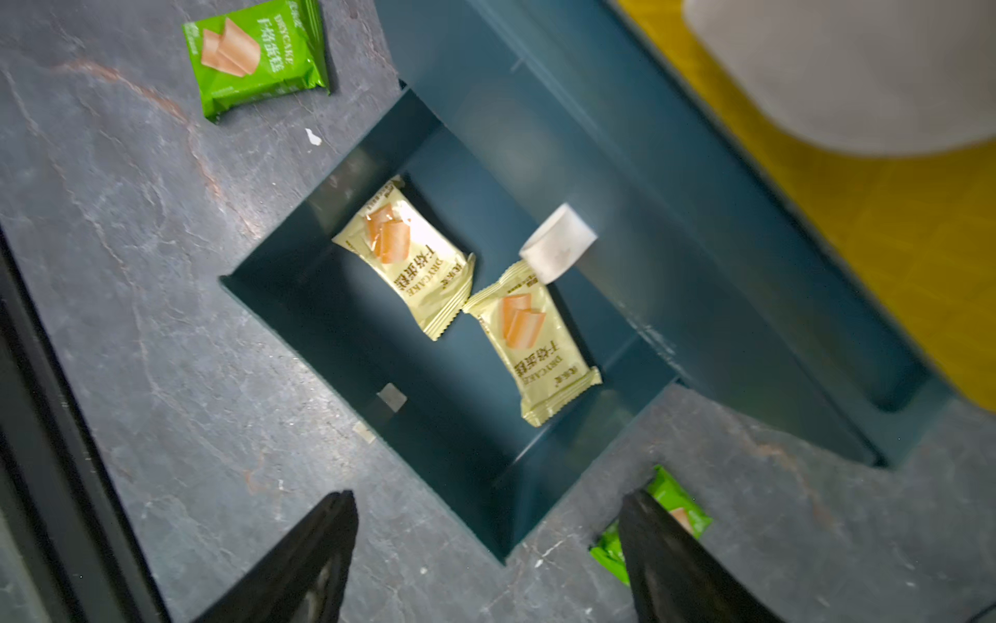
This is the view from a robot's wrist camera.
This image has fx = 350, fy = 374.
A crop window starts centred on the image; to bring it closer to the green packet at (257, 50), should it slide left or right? left
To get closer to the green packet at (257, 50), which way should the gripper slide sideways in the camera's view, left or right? left
